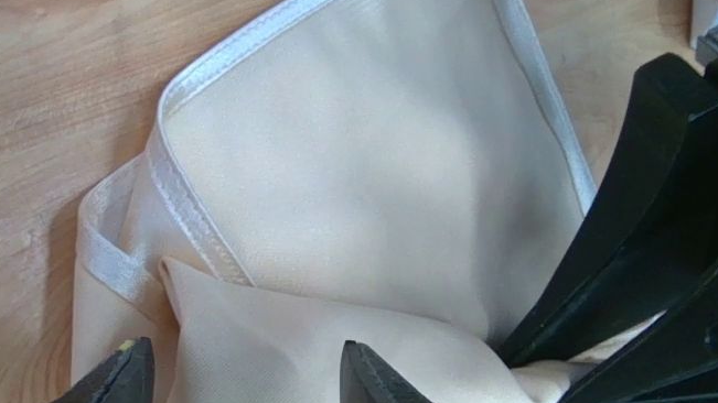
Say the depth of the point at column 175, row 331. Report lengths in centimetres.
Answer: 18.5 centimetres from the camera.
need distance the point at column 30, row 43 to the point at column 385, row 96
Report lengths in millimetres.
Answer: My estimate is 114 millimetres.
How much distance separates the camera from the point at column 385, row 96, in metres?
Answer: The depth is 0.241 metres.
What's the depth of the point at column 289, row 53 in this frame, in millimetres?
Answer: Close to 217 millimetres.
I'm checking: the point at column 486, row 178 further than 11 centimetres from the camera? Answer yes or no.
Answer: yes
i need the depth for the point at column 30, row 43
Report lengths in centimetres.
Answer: Somewhere near 16.8 centimetres.
